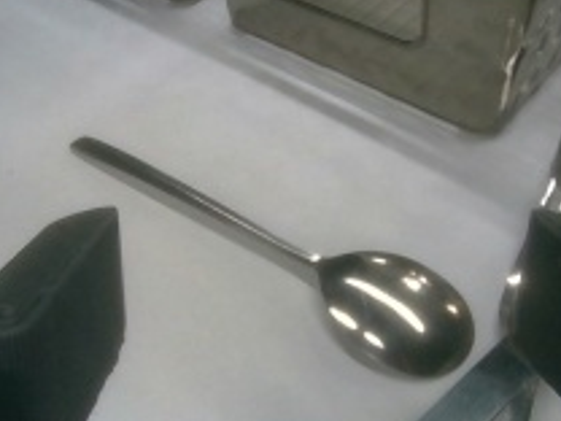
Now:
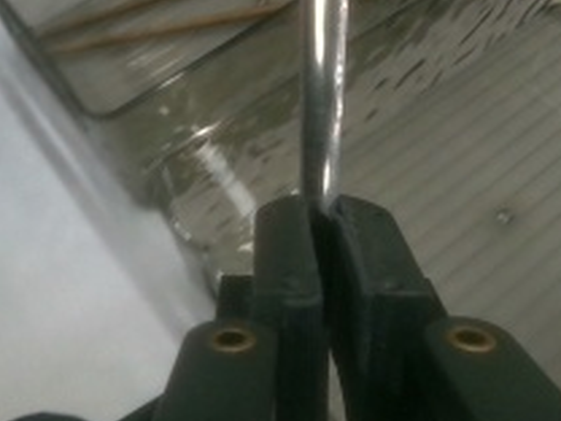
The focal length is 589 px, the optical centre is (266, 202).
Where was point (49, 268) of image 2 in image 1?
[108, 54]
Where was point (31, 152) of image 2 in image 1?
out of view
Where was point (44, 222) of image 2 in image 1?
[96, 31]
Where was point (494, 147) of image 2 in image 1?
out of view
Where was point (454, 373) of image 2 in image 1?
on the gripper
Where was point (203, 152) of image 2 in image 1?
out of view
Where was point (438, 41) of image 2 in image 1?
out of view
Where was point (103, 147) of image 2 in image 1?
out of view
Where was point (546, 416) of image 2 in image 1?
on the gripper
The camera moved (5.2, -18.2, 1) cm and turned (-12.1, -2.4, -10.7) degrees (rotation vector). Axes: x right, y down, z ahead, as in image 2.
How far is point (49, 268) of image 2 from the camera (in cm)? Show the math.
Same point in image 1: (108, 54)
Lens distortion: small
Corrected for the turn = (108, 54) rotated by (12.1, 2.4, 10.7) degrees = (166, -113)
Disparity in y = -113 - 268 = -381 px
Pixels from centre = -113 - 202 = -315 px
Depth = (focal length * move down - pixels from centre * move ahead) / disparity = (589 * (-18.2) - (-315) * 1) / (-381) = (-10719.8 - (-315)) / (-381) = -10404.8 / (-381) = 27.3 cm
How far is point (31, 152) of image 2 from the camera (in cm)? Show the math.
Same point in image 1: out of view, so can't triangulate
Estimated depth ~ 30.3 cm
